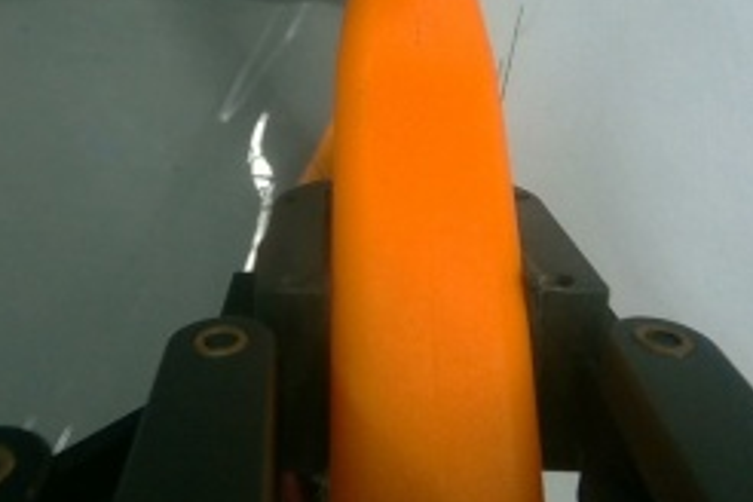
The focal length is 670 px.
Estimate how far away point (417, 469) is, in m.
0.068
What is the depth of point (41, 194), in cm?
15.2
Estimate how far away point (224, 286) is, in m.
0.145
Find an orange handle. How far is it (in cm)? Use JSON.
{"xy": [436, 457], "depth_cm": 6.8}
